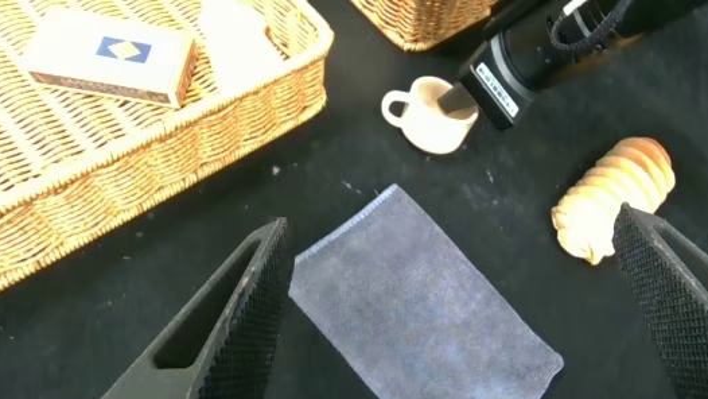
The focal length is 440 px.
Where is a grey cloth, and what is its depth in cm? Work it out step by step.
Pixel: (404, 305)
Endpoints: (368, 385), (484, 277)
Size in the image = √((484 − 368)² + (385 − 277)²) = 158 px
Real size ≈ 11.1 cm
Distance from the camera = focal length × real size / size in the image = 440 × 11.1 / 158 = 30.9 cm
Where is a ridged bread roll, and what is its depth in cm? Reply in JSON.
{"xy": [631, 175], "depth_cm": 36.6}
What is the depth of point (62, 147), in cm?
28.5
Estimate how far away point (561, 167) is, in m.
0.397
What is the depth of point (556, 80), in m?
0.286
